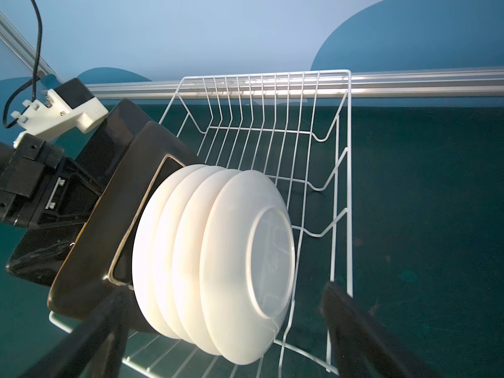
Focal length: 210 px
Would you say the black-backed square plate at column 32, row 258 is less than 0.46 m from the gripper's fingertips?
yes

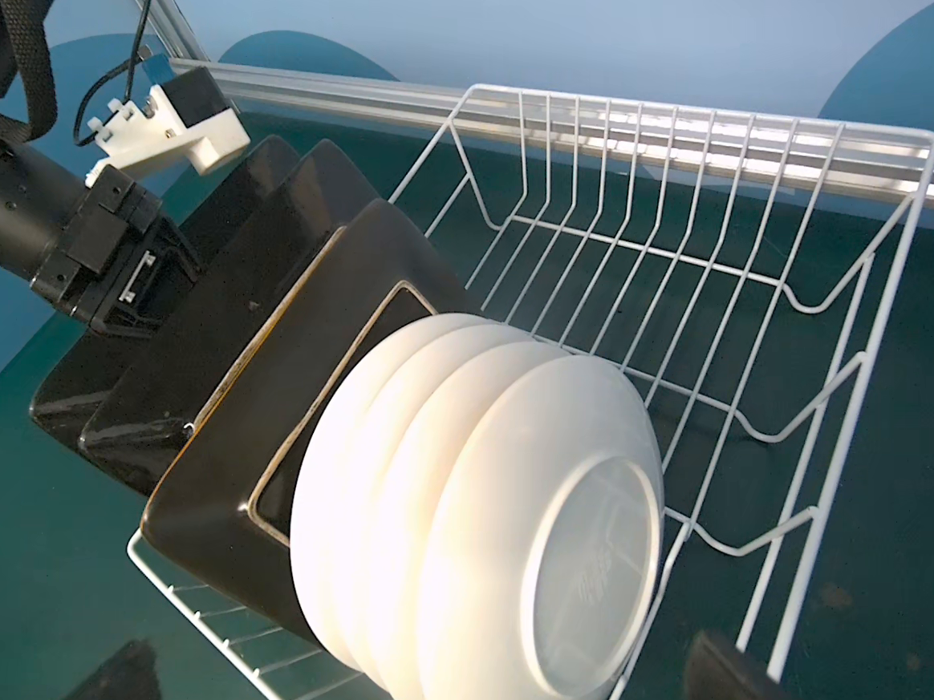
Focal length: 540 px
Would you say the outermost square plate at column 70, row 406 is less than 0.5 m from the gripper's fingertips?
yes

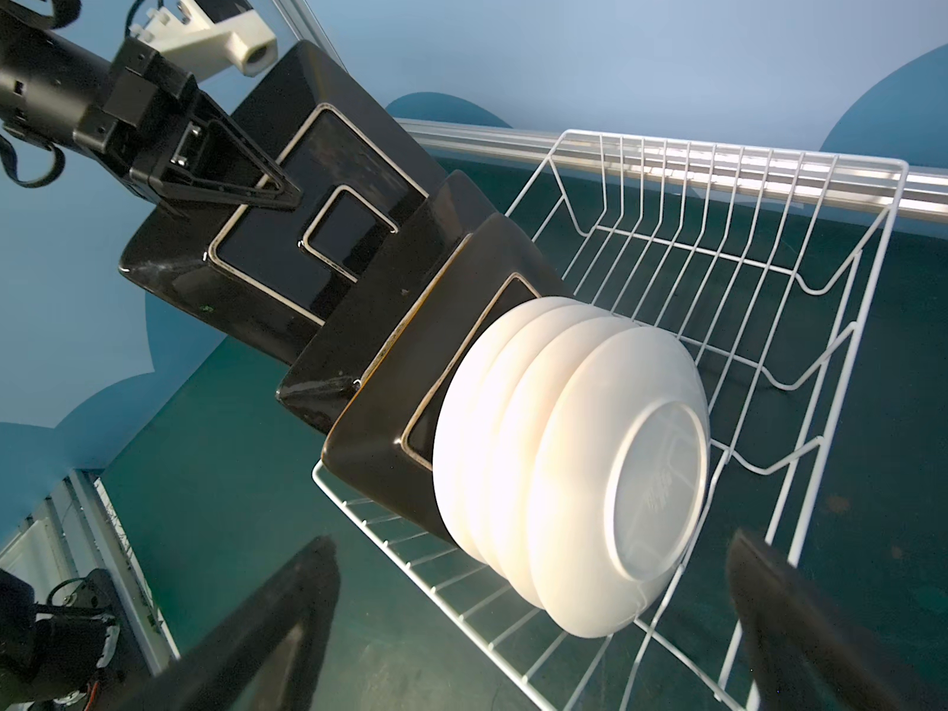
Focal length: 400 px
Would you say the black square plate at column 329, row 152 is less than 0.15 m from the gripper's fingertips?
no

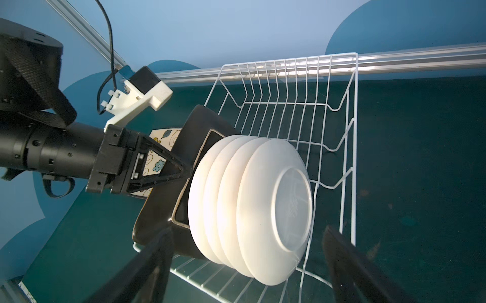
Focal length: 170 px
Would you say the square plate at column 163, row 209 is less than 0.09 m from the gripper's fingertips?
no

